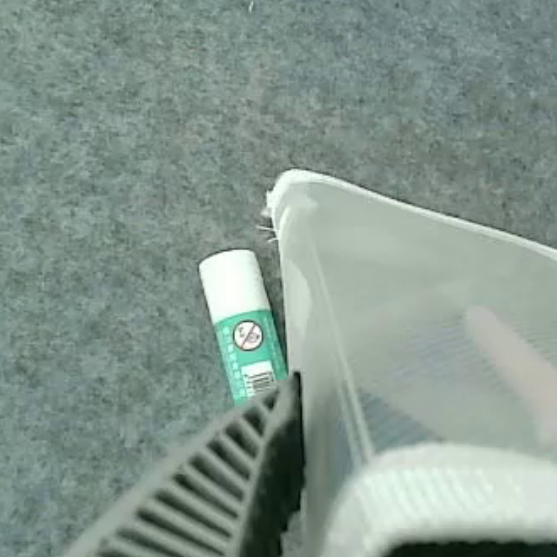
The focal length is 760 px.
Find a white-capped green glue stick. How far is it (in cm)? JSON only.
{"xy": [232, 282], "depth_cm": 27.9}
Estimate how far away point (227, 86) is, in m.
0.32
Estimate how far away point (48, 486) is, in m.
0.25
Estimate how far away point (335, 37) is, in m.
0.35
